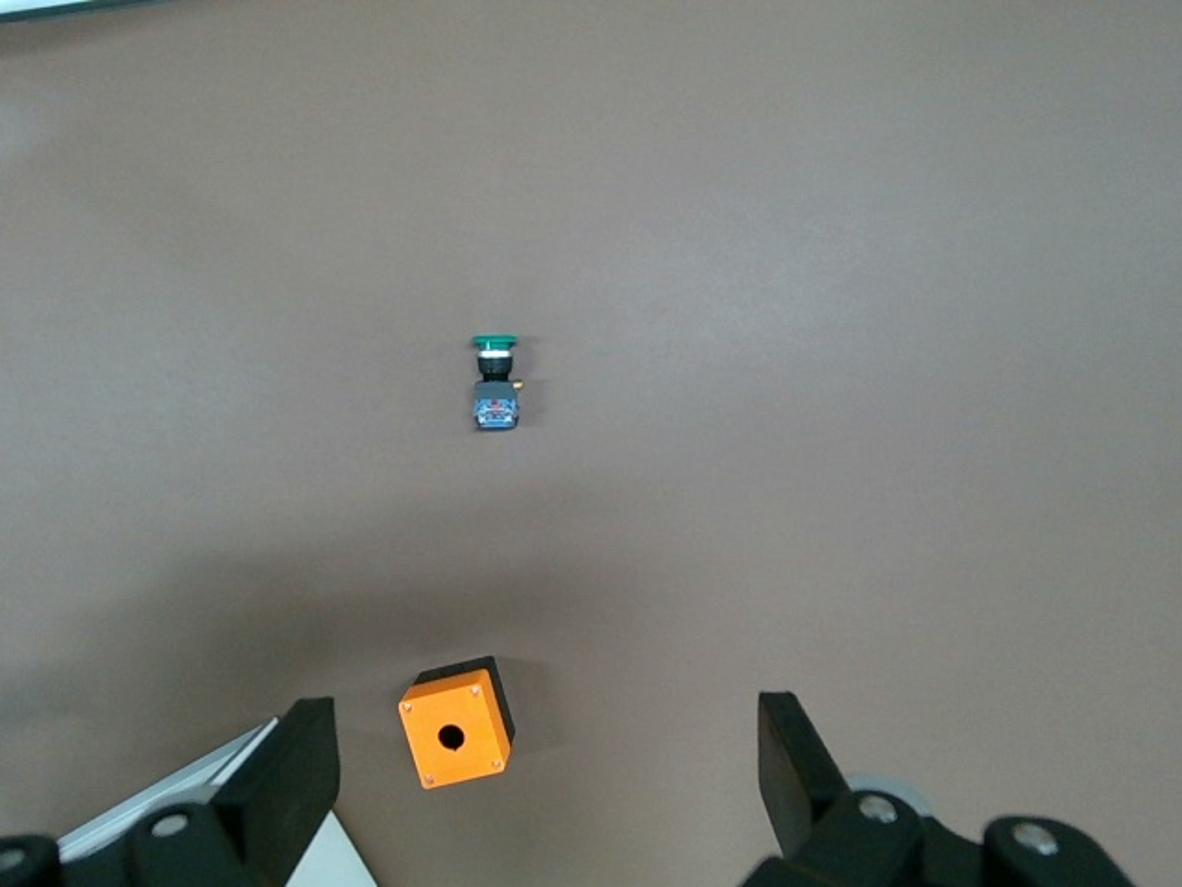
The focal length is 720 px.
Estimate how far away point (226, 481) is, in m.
0.640
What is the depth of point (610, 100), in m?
0.594
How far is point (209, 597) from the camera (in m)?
0.651
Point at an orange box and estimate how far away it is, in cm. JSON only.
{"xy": [453, 710], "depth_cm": 58.6}
